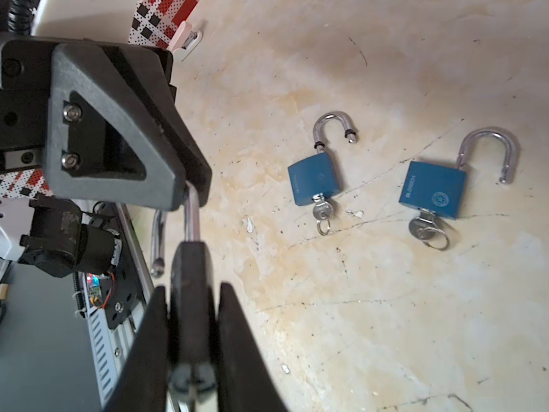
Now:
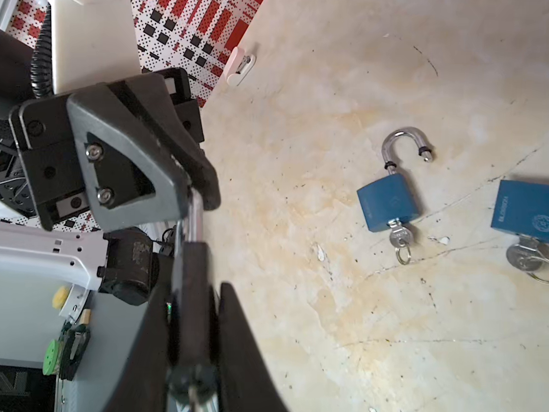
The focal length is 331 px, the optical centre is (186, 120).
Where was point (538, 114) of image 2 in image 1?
[445, 106]
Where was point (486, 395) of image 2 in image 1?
[380, 346]
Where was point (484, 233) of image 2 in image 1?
[392, 207]
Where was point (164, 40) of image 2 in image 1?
hidden
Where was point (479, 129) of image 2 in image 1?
[396, 117]
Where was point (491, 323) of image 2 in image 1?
[390, 285]
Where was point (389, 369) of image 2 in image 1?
[302, 328]
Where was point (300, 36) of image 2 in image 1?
[247, 18]
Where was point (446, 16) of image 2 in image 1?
[379, 13]
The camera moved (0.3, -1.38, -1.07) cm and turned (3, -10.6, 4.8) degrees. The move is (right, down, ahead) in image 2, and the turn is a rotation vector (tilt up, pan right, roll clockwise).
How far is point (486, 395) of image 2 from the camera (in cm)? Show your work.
Same point in image 1: (380, 346)
Lens distortion: small, but non-square pixels can throw off triangulation
Estimated depth ≈ 22.0 cm
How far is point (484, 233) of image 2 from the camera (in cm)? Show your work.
Same point in image 1: (392, 207)
Lens distortion: small, but non-square pixels can throw off triangulation
Estimated depth ≈ 25.2 cm
